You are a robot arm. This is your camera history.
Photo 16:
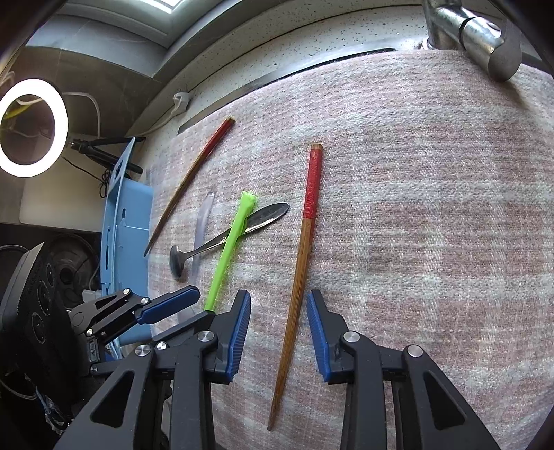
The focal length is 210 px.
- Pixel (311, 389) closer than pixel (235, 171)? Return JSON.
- {"answer": true}
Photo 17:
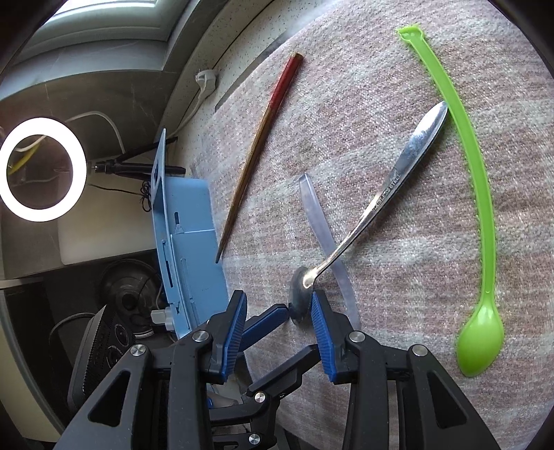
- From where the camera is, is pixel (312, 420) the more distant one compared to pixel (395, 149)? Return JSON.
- {"answer": true}
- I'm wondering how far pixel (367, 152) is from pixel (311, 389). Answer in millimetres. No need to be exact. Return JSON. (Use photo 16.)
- {"answer_mm": 148}
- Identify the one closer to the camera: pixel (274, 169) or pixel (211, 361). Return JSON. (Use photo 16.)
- {"answer": "pixel (211, 361)"}
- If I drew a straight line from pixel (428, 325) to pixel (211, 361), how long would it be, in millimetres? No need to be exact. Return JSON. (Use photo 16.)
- {"answer_mm": 99}
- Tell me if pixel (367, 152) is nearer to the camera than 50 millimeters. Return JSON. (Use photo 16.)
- {"answer": false}
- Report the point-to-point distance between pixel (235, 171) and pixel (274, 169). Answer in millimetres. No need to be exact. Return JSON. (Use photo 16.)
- {"answer_mm": 40}
